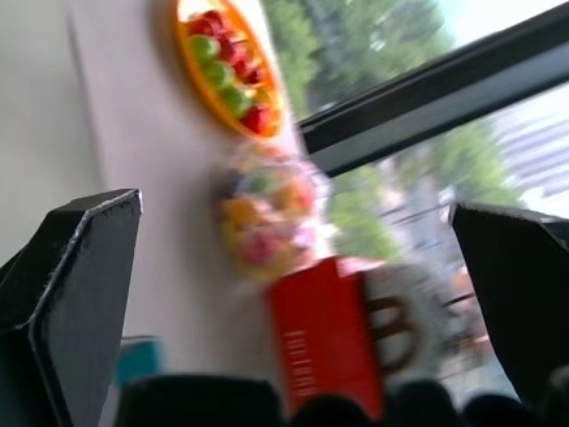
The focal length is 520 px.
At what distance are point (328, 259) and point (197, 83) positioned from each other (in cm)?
21.5

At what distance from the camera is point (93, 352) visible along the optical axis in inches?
2.88

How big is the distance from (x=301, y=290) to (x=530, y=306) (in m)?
0.365

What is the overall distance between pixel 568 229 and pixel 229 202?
38.7 centimetres

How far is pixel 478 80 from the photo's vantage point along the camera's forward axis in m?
0.846

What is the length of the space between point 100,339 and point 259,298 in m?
0.399

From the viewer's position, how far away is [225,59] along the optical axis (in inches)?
20.50

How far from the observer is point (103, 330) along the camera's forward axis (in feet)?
0.256

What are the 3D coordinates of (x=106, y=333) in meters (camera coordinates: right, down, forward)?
(-0.028, 0.019, 0.079)

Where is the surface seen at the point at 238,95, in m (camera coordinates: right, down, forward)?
(-0.047, -0.122, 0.522)

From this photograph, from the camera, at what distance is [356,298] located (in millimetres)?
407

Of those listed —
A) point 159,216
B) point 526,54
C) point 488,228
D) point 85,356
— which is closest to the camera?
point 85,356

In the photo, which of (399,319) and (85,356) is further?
(399,319)

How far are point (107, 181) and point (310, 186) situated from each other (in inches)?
7.53

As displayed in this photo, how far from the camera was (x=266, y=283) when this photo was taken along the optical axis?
46.4 centimetres

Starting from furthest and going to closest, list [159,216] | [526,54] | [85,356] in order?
[526,54] > [159,216] > [85,356]

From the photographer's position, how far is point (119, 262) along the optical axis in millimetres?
87

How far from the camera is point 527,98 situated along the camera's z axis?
861mm

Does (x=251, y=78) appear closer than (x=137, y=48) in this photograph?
No

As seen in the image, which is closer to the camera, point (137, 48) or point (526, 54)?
point (137, 48)

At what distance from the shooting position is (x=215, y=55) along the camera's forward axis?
51.6 cm

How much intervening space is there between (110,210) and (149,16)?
0.439 meters

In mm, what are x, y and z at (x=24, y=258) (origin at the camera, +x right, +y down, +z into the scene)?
(-34, 6, 66)
